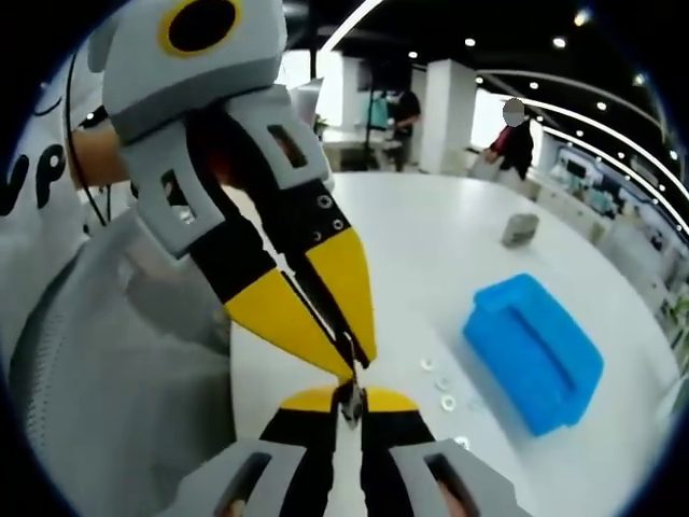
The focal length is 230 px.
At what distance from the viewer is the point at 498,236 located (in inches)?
16.96

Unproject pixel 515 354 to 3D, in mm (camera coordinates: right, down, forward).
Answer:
(150, 73, 155)

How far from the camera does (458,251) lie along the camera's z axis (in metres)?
0.364

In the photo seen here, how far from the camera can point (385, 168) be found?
2184mm

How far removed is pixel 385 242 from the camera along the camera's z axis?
36.9 cm

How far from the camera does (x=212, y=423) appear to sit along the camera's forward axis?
13.8 cm

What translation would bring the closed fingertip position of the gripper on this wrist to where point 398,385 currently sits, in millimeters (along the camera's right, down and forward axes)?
(41, 37, 56)

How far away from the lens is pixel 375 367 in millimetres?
196

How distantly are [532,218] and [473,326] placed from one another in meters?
0.369

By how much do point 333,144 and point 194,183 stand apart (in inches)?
86.44

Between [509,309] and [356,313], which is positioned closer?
[356,313]

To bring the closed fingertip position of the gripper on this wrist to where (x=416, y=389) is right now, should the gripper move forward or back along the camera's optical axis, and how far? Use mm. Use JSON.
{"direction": "forward", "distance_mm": 52}

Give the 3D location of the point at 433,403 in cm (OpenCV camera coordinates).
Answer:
(7.4, 11.3, 16.6)

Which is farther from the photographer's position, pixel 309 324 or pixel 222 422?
pixel 222 422

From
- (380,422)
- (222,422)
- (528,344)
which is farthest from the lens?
(528,344)

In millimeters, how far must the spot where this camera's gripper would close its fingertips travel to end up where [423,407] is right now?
88

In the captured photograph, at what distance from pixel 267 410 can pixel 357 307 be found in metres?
0.145

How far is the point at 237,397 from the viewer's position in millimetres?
160

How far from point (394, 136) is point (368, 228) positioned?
2.265m

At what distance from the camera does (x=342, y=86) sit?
3.291m

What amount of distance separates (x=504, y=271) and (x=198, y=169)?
41.4 cm

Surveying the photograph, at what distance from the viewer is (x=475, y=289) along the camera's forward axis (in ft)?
0.941

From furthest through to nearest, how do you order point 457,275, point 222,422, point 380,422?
point 457,275, point 222,422, point 380,422

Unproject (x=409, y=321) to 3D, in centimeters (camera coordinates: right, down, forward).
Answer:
(6.8, 5.3, 24.1)

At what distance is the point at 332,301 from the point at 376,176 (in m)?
0.749

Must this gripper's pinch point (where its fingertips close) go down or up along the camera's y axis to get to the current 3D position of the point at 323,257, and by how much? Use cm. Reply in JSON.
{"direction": "up", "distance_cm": 6.7}

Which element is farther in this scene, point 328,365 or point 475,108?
point 475,108
